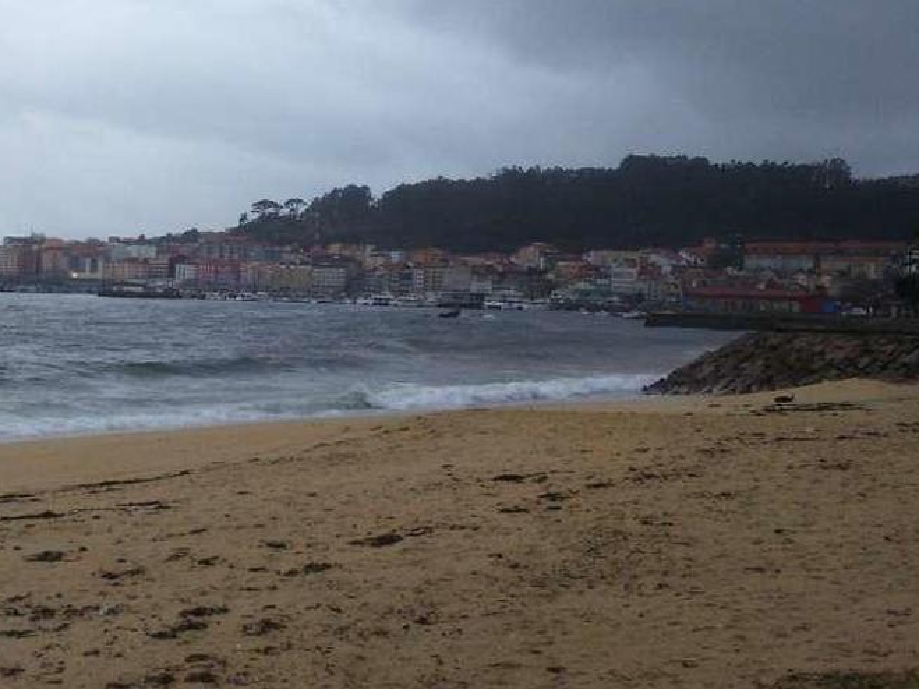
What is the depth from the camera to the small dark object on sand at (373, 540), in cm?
777.0
